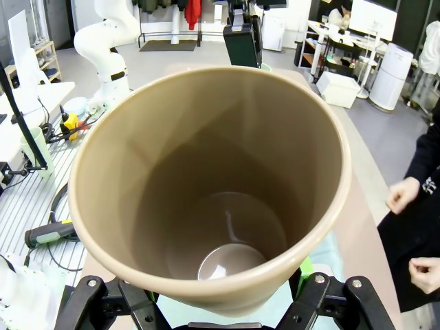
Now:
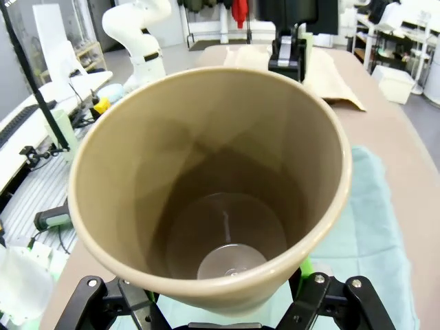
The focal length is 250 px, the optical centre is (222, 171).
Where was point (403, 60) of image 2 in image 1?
[351, 67]
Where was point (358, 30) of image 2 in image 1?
[308, 36]
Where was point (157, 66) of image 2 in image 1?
[122, 84]
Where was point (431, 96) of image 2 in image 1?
[376, 100]
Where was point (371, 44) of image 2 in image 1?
[320, 50]
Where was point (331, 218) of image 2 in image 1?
on the gripper
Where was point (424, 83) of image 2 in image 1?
[370, 87]
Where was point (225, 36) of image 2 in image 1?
[176, 36]
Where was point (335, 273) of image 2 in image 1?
hidden
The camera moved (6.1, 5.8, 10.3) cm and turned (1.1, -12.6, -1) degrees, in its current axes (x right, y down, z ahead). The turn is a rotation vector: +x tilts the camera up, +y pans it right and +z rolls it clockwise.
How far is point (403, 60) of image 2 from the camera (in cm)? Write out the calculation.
Same point in image 1: (351, 67)
Lens distortion: too large to triangulate
Depth: about 201.8 cm
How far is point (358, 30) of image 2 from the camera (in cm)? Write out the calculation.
Same point in image 1: (308, 36)
Lens distortion: too large to triangulate
Depth: about 261.0 cm
